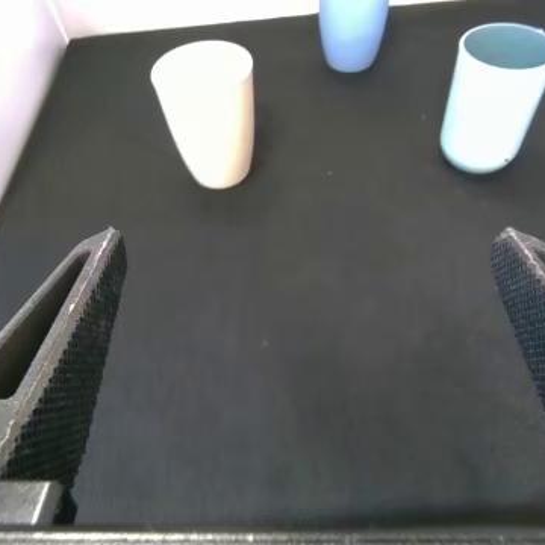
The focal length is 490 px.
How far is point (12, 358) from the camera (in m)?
0.090
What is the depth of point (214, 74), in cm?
39.8
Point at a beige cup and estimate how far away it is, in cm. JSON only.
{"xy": [205, 112], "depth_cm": 36.8}
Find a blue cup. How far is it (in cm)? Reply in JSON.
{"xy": [351, 32], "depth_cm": 49.7}
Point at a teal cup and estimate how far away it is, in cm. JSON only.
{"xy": [495, 96], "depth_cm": 36.4}
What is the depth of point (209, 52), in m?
0.395
